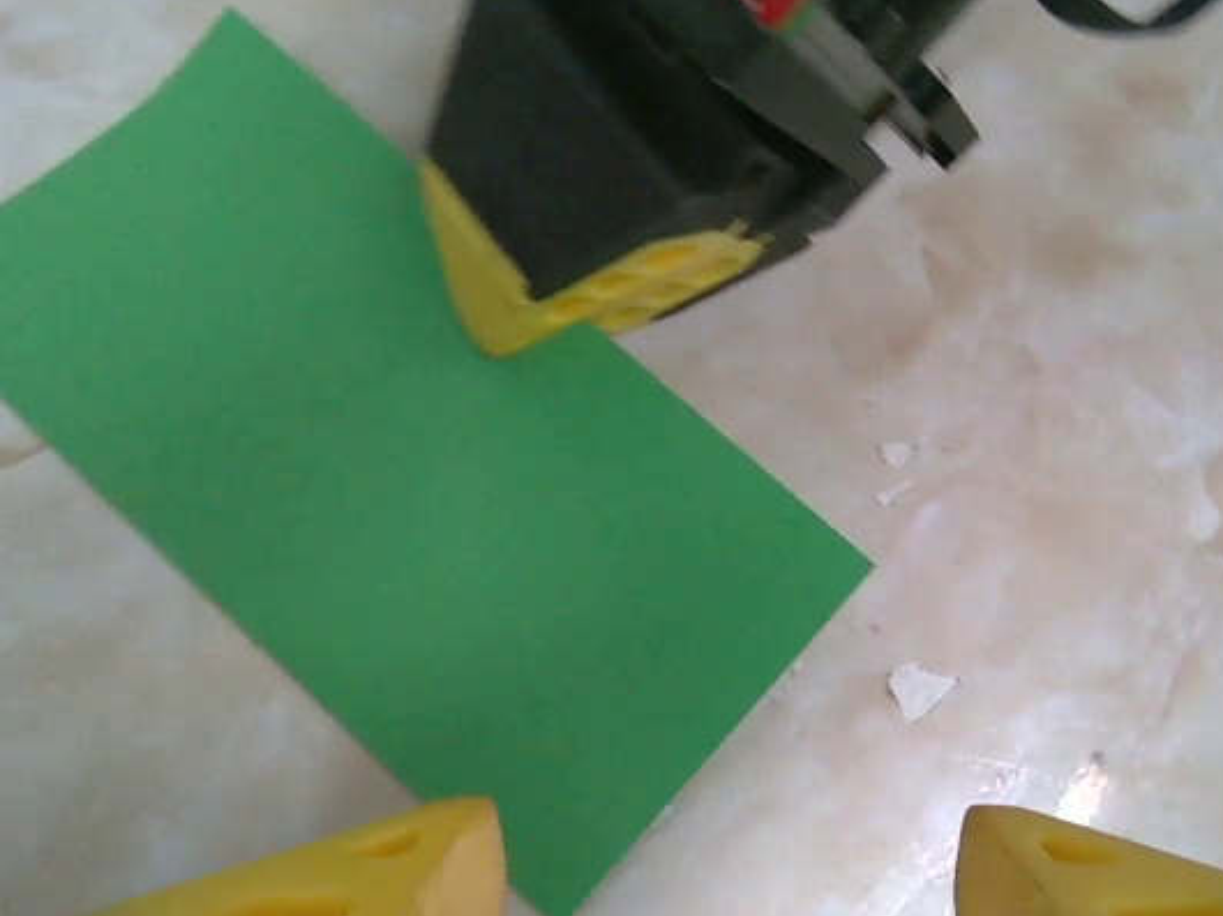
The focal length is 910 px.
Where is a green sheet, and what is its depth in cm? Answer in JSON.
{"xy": [524, 573], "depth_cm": 19.9}
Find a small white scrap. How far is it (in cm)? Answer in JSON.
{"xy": [914, 684], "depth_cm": 20.7}
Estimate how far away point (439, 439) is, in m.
0.205
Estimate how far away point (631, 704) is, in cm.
19.4
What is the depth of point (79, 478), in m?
0.189
